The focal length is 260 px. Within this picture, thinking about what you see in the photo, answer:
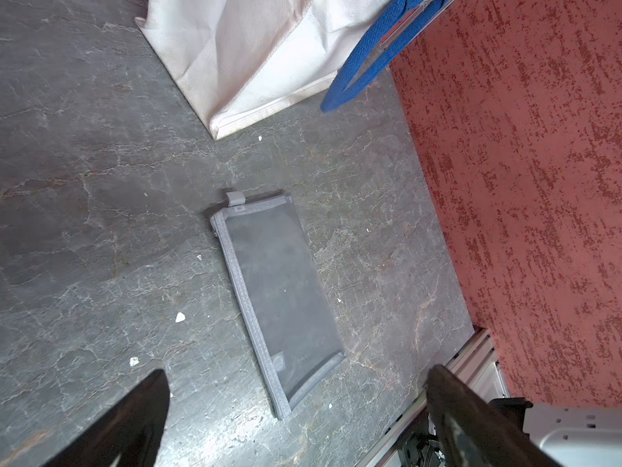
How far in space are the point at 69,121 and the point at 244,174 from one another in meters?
0.175

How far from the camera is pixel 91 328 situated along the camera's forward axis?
0.687 feet

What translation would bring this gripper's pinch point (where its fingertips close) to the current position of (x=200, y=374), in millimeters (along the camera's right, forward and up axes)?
(-104, 156, -79)

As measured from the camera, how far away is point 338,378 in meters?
0.352

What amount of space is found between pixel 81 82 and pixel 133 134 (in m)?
0.061

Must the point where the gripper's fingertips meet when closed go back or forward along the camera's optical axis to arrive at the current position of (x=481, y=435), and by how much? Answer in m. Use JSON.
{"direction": "back", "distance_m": 0.025}

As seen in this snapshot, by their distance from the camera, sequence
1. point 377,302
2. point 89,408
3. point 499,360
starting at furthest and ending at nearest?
point 499,360 → point 377,302 → point 89,408

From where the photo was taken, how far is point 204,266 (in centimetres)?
27.8

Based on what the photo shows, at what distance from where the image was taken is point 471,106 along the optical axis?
0.622 metres

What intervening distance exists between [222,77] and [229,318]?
252mm

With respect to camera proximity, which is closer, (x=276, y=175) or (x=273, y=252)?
(x=273, y=252)

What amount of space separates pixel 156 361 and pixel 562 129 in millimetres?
742

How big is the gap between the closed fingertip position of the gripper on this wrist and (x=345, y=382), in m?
0.302

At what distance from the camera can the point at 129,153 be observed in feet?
0.845

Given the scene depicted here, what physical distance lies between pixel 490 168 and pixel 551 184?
11.0cm

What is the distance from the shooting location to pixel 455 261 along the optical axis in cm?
69.3

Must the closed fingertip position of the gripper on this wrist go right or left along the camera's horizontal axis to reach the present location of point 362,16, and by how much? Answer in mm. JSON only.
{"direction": "right", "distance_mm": 50}

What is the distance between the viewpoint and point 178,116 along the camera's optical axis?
0.981 feet

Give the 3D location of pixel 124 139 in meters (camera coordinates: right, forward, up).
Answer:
(-0.191, 0.258, 0.090)

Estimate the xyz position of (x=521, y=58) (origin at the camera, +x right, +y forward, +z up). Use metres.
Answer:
(0.425, 0.549, 0.333)

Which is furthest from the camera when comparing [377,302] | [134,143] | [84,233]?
[377,302]

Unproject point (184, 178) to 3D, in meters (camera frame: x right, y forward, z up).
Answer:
(-0.143, 0.287, 0.057)

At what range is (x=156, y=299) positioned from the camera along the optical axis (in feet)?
0.798

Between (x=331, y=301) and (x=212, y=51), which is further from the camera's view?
(x=331, y=301)

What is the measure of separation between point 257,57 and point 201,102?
0.102m

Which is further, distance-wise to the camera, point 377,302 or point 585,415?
point 377,302

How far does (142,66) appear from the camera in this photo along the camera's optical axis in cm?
28.6
